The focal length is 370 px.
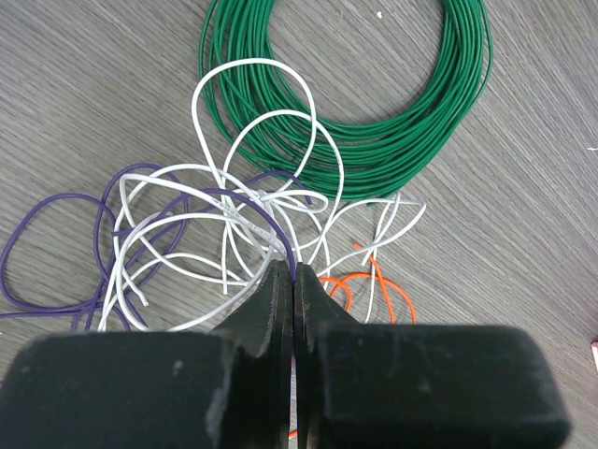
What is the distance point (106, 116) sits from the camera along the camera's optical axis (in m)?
0.152

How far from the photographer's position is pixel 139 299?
17.6cm

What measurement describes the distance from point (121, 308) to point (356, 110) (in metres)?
0.150

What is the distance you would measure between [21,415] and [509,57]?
0.837 ft

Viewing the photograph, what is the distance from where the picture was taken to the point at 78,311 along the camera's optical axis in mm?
168

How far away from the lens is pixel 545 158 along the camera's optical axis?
0.775 feet

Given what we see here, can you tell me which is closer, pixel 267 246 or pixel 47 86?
pixel 47 86

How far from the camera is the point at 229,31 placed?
0.507 feet

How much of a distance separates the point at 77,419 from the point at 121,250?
143mm

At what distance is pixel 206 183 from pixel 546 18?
0.703 ft

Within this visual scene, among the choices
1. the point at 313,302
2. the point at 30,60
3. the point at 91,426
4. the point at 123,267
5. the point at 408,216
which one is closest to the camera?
the point at 91,426

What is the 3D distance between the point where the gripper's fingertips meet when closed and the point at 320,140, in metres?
0.070

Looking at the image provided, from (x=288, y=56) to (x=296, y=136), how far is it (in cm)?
3.7

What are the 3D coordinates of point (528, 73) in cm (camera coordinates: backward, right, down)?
(-21.5, 13.5, -9.1)

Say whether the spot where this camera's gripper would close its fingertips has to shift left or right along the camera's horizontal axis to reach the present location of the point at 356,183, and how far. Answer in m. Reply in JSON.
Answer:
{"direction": "right", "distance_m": 0.033}

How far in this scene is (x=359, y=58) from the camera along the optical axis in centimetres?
18.0

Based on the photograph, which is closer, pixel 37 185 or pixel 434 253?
pixel 37 185

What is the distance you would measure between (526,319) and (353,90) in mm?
216

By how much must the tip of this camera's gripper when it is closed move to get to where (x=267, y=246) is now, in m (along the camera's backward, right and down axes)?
(-0.033, -0.013, -0.008)

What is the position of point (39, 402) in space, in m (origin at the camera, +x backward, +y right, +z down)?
(-0.030, -0.022, 0.015)

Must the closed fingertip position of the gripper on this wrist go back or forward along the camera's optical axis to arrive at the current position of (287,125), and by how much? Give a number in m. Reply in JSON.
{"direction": "forward", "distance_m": 0.021}

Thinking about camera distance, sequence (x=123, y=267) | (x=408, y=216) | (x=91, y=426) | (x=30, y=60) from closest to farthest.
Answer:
(x=91, y=426)
(x=30, y=60)
(x=123, y=267)
(x=408, y=216)

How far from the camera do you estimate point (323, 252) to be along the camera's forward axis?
0.201m

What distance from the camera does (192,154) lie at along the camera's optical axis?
0.167 m

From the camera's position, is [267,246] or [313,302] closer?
[313,302]

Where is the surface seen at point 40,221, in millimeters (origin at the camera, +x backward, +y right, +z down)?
(-154, -110, -2)

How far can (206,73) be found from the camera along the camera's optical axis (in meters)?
0.159
